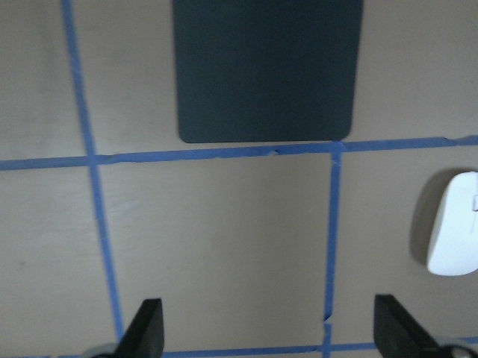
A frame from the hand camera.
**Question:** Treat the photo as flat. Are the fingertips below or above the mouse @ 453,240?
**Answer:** The fingertips appear below the mouse @ 453,240 in the photo.

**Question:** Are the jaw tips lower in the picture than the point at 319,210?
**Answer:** Yes.

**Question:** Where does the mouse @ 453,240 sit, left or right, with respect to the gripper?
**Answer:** It's right for the mouse @ 453,240.

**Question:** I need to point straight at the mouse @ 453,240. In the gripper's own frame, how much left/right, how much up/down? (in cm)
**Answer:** Shift 20.5 cm right and 2.6 cm down.

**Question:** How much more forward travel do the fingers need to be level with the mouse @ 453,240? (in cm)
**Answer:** Approximately 19.2 cm.

